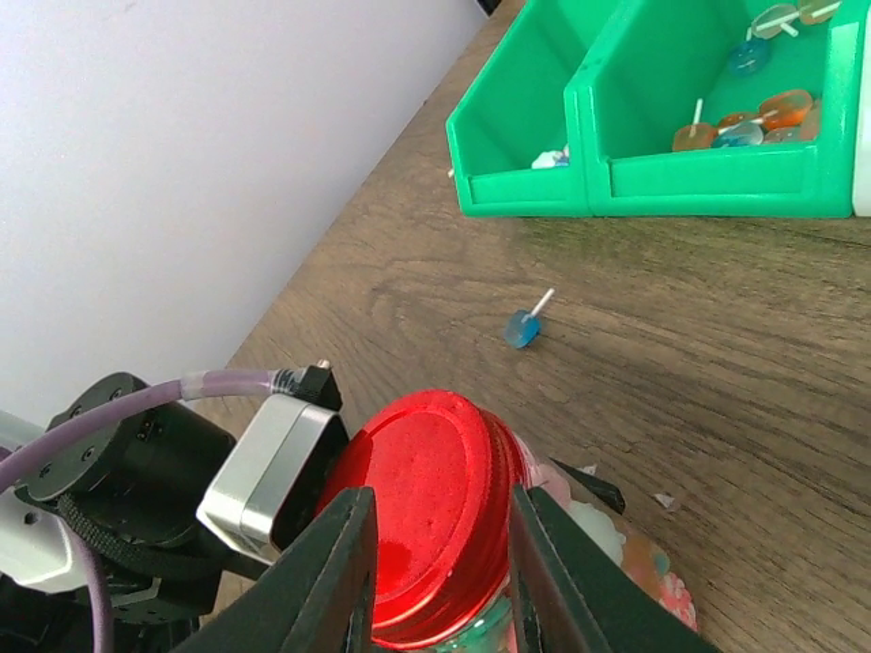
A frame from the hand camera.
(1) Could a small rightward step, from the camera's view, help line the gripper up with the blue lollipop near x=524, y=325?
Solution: Yes
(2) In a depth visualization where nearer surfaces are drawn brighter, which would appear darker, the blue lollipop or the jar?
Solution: The blue lollipop
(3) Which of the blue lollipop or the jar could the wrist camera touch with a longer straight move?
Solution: The blue lollipop
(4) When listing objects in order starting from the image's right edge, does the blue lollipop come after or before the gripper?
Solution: Before
